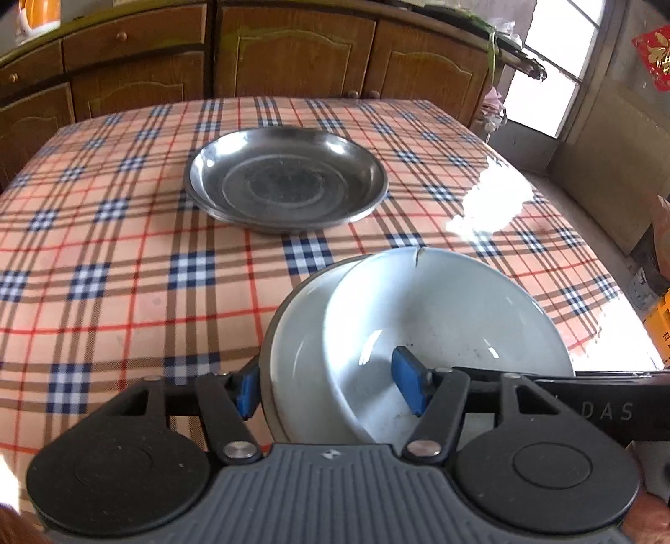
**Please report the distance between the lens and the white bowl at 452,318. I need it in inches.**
Estimated at 6.9 inches.

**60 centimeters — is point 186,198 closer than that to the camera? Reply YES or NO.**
YES.

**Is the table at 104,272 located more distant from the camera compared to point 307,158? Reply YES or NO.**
NO.

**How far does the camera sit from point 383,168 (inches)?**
It's about 12.9 inches away.

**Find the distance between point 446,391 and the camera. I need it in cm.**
Roughly 8.6 centimeters from the viewpoint.

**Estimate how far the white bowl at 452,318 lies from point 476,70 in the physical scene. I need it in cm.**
89.2 centimeters

